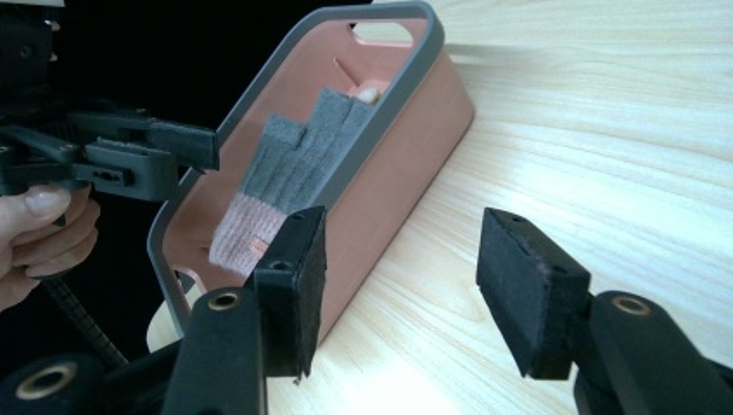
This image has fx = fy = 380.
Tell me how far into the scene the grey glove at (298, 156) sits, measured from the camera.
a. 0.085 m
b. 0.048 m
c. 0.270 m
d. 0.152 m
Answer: c. 0.270 m
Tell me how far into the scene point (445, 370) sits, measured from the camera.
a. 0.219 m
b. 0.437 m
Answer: a. 0.219 m
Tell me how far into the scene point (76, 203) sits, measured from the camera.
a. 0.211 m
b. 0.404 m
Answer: a. 0.211 m
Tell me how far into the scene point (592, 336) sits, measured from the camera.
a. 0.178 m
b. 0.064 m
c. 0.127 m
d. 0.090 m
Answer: b. 0.064 m
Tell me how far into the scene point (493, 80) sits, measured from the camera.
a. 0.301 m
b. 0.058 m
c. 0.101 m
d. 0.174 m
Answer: a. 0.301 m
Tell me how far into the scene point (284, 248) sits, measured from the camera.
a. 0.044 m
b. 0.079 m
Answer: b. 0.079 m
